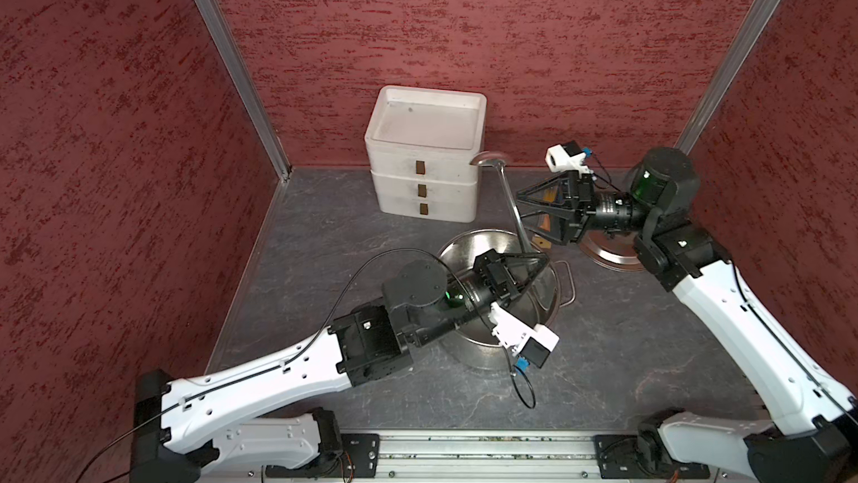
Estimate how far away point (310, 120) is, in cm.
113.7
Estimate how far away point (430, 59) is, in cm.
98.6
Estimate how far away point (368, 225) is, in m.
1.103
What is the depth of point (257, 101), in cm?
105.9
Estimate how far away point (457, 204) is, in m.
1.071
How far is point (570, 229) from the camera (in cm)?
56.4
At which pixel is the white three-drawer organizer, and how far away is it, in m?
(422, 146), 0.943 m
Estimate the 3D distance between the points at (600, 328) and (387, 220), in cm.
60.3
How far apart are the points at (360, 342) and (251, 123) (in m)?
0.868
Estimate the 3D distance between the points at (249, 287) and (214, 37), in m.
0.593
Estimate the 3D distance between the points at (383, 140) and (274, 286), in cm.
44.2
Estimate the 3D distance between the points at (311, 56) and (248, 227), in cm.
47.7
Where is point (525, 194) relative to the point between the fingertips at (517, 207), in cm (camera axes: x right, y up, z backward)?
0.7, 1.8, 3.2
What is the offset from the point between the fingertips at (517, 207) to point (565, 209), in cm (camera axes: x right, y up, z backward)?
5.3, -0.2, 6.0
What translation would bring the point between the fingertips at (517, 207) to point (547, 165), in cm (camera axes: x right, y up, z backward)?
5.5, 6.7, -5.4
